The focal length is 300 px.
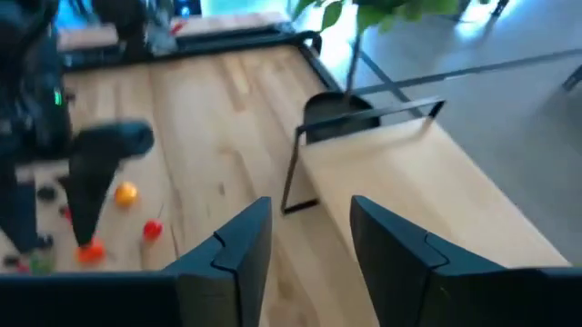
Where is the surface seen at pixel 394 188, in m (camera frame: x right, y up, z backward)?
(0.112, -0.029, -0.315)

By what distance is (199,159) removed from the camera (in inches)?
19.55

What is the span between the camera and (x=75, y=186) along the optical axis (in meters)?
0.25

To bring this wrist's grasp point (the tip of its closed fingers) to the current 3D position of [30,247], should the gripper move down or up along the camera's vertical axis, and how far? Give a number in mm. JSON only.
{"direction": "down", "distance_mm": 61}

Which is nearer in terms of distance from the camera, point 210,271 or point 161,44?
point 210,271

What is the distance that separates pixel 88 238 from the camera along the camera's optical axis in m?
0.26

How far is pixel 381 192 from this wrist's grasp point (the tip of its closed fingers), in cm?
22.0

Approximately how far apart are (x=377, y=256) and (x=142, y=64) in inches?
27.47

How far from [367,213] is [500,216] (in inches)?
11.64

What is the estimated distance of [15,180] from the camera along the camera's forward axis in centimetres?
26.5

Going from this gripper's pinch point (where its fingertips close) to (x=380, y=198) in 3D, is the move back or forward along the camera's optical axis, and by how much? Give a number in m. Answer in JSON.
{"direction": "forward", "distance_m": 0.196}

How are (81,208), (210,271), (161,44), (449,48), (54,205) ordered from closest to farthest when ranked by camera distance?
(210,271) → (81,208) → (54,205) → (161,44) → (449,48)

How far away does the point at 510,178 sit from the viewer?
1.70 m

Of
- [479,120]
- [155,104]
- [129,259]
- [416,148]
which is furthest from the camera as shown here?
[479,120]

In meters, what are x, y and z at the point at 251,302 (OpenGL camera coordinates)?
(-0.010, -0.036, -0.075)

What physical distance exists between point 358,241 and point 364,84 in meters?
2.16

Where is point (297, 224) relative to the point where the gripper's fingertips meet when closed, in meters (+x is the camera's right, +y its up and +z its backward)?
(0.002, -0.075, -0.330)

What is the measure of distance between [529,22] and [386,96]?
222.9cm

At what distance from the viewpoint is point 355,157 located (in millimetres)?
336

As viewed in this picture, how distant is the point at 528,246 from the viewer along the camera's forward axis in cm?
28.5

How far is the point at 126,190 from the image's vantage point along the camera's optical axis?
0.42 metres

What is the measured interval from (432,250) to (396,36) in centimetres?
289.2

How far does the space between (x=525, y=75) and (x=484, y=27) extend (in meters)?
0.74

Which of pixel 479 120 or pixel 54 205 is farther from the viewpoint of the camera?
pixel 479 120

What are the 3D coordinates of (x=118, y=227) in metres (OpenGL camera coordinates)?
(-0.236, -0.092, -0.409)

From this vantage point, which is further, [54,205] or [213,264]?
[54,205]

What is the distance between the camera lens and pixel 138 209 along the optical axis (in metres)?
0.43
